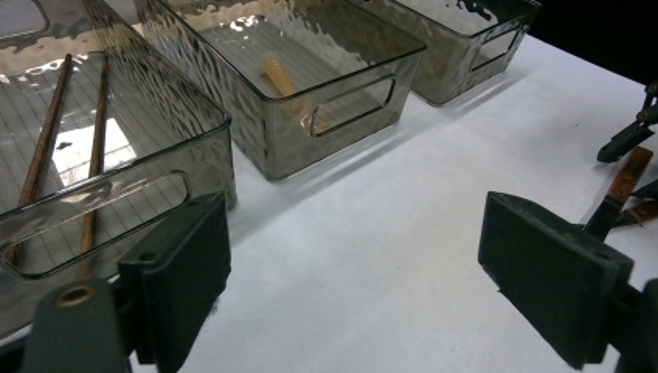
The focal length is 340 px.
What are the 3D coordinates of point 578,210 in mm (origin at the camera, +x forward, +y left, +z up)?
(275, -205, -19)

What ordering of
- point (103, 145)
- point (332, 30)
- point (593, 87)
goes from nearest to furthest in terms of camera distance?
point (103, 145)
point (332, 30)
point (593, 87)

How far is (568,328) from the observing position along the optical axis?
0.067 meters

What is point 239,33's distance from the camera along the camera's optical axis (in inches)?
15.95

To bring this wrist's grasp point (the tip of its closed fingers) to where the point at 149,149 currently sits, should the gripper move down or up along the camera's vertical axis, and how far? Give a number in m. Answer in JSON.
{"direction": "up", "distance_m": 0.037}

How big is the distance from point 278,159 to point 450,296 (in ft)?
0.484

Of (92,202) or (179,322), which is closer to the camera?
(179,322)

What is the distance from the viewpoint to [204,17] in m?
0.397

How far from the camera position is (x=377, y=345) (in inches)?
7.48

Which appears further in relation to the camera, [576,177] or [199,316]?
[576,177]

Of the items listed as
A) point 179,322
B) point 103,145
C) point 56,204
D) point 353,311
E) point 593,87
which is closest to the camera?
point 179,322

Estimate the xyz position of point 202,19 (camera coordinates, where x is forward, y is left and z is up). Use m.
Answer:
(0.396, 0.150, 0.198)

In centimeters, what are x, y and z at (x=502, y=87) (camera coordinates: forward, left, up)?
(39.1, -20.2, 11.6)

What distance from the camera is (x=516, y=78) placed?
1.343ft

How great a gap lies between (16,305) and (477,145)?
1.125ft

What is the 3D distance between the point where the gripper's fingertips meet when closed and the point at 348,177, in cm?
15.9

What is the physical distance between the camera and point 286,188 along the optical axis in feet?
0.844

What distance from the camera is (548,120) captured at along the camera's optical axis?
1.171 ft

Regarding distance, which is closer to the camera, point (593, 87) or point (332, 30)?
point (332, 30)

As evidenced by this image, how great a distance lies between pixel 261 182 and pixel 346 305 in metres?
0.112

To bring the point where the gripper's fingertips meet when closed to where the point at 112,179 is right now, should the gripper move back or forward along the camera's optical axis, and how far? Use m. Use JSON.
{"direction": "forward", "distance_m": 0.040}

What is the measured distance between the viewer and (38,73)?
12.30 inches

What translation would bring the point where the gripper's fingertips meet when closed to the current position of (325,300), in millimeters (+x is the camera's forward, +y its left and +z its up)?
(90, 12, -61)

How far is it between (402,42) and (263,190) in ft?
0.566

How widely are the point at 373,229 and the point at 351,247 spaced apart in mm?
23

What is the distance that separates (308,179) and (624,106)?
0.397m

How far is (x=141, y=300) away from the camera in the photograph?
0.063 m
